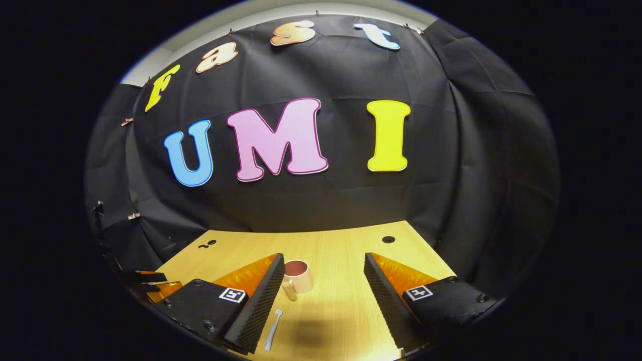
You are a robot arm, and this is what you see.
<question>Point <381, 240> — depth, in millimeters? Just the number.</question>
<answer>547</answer>
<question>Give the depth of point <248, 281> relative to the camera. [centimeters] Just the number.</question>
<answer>8.5</answer>
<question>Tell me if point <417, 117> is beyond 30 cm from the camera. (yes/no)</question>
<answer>yes</answer>
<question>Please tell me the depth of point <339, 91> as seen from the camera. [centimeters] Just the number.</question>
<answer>48.2</answer>
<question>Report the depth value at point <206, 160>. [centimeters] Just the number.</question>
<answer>52.6</answer>
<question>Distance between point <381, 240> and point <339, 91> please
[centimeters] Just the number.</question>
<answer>65.0</answer>
